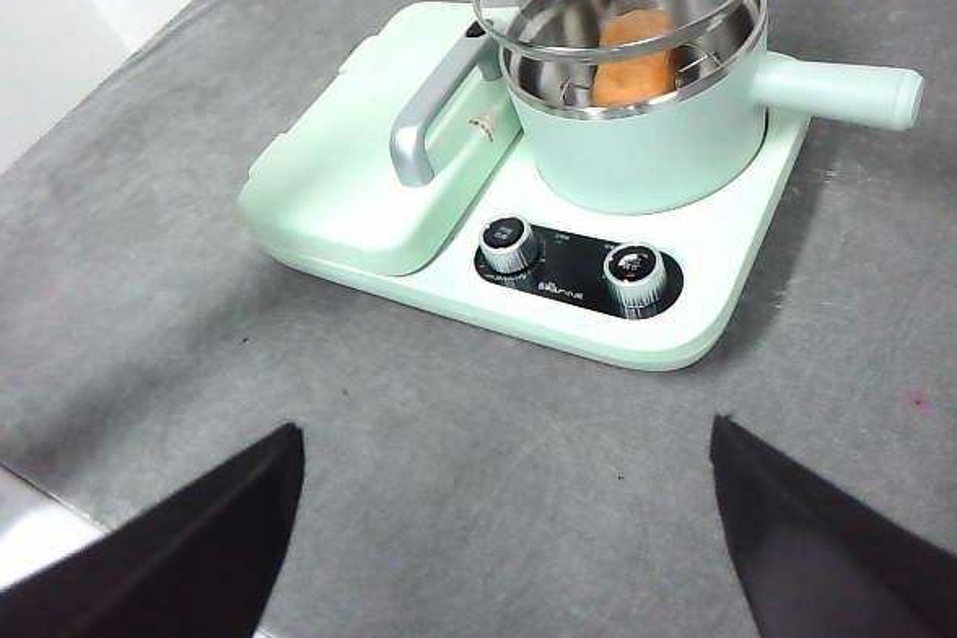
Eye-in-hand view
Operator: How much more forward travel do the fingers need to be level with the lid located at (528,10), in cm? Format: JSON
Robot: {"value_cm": 36.9}
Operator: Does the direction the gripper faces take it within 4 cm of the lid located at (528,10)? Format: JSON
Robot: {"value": false}
